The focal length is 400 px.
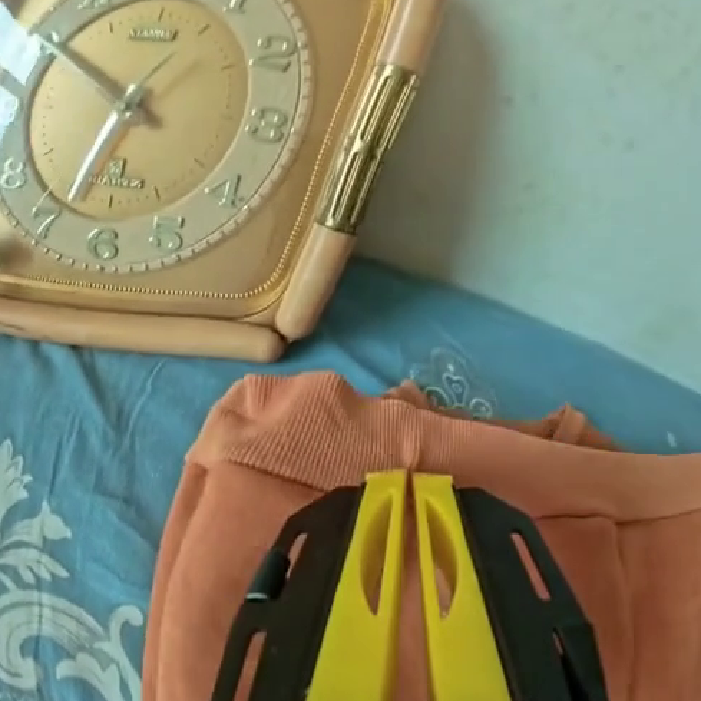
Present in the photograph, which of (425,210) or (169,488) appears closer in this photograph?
(169,488)

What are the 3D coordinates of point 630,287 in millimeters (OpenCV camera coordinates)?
(560, -172, 720)

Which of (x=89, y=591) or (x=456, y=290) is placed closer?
(x=89, y=591)

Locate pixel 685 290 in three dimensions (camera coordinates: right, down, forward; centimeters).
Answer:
(70.4, -19.4, 69.7)

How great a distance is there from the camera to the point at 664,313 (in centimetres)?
74.9

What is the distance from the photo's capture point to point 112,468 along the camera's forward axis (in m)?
0.376

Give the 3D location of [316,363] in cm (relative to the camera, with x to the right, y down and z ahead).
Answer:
(-4.6, 1.6, 54.8)

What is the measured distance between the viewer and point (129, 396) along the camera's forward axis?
0.442 m

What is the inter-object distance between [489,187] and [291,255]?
1.118ft

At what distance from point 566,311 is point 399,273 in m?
0.364

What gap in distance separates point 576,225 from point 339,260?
0.453 meters

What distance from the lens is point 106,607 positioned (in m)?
0.279

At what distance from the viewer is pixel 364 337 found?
0.613 metres

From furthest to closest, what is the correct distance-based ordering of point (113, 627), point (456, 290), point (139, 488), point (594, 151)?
point (456, 290), point (594, 151), point (139, 488), point (113, 627)

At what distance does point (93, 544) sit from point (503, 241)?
28.81 inches

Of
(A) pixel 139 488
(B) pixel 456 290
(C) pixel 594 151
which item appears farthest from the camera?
(B) pixel 456 290

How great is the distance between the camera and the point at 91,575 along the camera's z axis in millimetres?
294

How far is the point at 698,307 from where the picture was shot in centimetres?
72.1

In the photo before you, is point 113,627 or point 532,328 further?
point 532,328

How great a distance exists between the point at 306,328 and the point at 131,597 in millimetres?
352

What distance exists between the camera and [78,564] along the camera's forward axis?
298mm

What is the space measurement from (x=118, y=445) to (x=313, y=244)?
0.300 m

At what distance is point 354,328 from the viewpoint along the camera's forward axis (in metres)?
0.620
